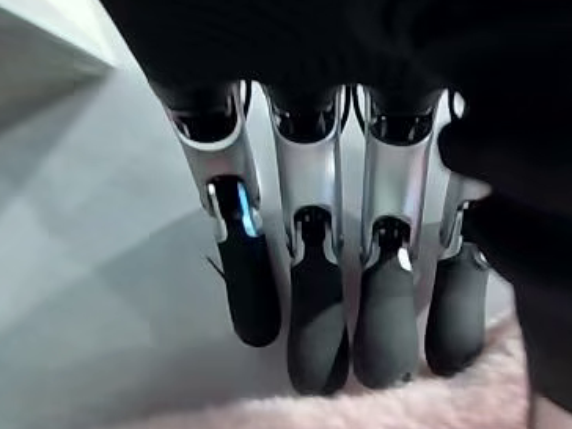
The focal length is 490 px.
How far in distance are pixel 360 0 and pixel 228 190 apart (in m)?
0.083

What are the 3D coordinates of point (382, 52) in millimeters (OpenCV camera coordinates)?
(12, -20, 66)

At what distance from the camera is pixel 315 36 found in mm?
68

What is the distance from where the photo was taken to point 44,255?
17.4 centimetres

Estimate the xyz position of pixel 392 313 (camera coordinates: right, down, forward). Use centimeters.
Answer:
(2.7, 2.5, 12.2)

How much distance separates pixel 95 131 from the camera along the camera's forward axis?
0.560 feet

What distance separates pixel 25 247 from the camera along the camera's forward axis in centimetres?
17.4

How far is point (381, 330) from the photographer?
0.120 m

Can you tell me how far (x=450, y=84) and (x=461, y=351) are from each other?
0.079 metres

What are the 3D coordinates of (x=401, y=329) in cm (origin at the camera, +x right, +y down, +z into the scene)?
(2.9, 2.9, 12.0)

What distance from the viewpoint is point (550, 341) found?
6.6cm

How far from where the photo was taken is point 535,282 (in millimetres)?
62

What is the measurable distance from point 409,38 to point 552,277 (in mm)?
34

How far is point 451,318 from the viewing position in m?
0.120

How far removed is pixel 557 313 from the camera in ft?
0.203
